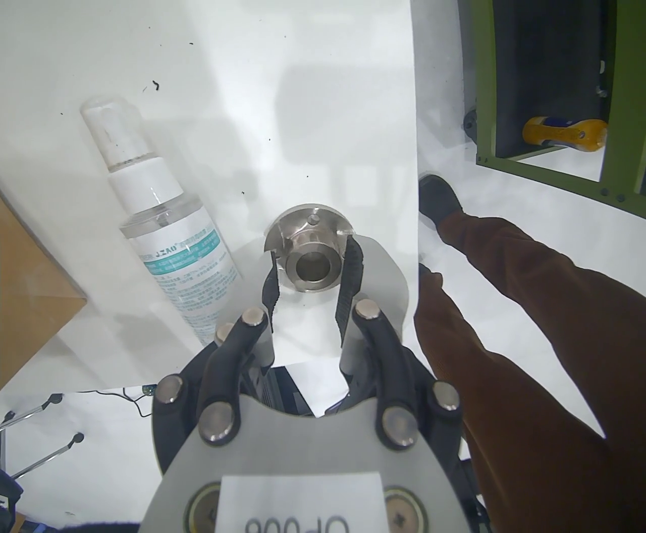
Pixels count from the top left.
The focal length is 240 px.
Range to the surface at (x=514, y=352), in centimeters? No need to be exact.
roughly 112 centimeters

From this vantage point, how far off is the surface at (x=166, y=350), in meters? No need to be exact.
roughly 0.20 meters

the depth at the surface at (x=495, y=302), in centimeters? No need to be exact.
roughly 98 centimeters

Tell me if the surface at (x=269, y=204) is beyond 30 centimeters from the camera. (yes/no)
no

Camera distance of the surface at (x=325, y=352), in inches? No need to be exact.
roughly 8 inches

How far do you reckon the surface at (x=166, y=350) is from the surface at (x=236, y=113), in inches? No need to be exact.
roughly 7 inches

